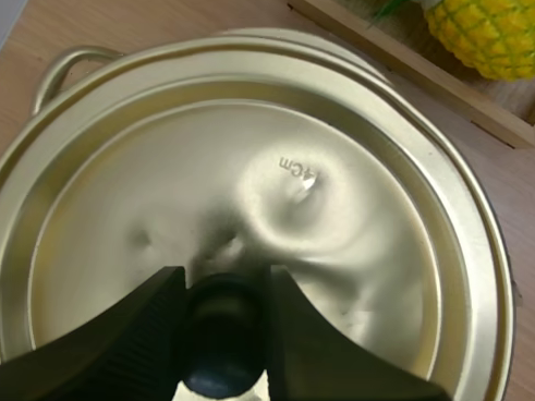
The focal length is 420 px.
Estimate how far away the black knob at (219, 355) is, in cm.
11.4
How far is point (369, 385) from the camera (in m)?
0.06
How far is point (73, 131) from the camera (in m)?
0.13
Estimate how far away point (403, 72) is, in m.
0.24
